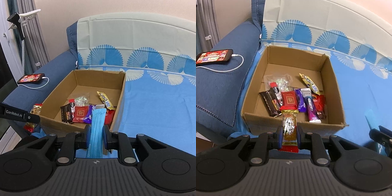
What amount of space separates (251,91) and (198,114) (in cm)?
17.4

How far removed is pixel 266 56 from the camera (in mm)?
454

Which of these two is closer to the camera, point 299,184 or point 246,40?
point 299,184

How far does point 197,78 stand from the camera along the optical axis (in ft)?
0.809

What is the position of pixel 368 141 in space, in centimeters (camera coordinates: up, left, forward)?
(-18.4, -32.4, 37.6)

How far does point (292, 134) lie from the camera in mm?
140

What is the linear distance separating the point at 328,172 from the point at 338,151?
0.026m

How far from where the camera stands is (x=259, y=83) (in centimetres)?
40.9

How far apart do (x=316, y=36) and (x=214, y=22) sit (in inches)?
33.63

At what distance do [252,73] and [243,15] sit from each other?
24.22 inches

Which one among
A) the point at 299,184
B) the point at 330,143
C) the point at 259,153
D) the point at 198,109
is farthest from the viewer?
the point at 198,109

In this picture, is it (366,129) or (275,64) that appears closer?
(366,129)

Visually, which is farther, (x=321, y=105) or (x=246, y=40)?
(x=246, y=40)

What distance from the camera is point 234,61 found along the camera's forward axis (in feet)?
1.099

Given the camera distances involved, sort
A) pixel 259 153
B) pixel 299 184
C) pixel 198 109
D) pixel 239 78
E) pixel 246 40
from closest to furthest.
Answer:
pixel 299 184, pixel 259 153, pixel 198 109, pixel 239 78, pixel 246 40

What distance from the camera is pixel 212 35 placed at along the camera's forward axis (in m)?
0.640

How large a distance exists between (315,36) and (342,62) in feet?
0.811

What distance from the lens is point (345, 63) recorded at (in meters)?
0.675

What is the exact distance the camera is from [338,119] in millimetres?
317

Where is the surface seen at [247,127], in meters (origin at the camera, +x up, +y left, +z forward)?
(-0.087, 0.136, 0.303)

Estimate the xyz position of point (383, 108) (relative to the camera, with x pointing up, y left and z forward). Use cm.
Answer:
(-5.9, -52.6, 49.7)

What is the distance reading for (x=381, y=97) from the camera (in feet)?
1.793

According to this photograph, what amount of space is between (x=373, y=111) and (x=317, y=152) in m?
0.577
